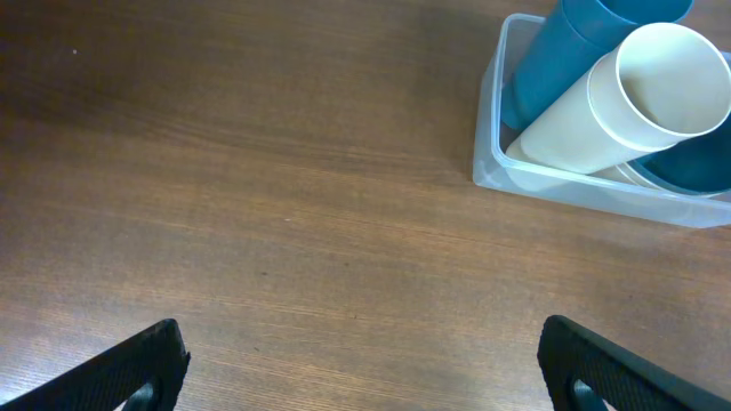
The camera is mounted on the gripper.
Compared with point 304,96, is point 392,297 farther from the camera? True or false?
=> False
How far do you reckon point 198,177 is from point 450,186?
=> ~11.8 inches
How far is point 198,177 from me, looking through this camera?
=> ~17.1 inches
